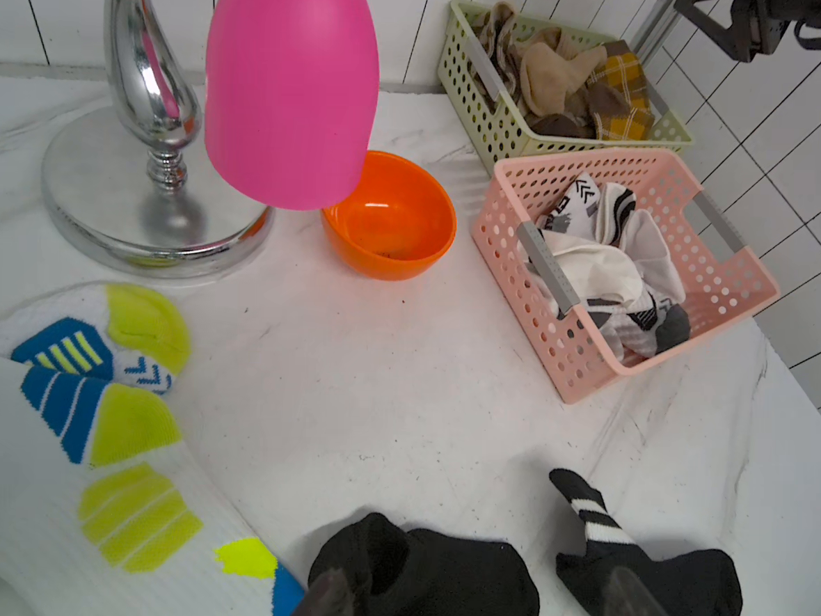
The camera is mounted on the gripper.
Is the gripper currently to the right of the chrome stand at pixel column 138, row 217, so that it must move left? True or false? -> True
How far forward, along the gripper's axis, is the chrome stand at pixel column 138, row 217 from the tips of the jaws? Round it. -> ~26 cm
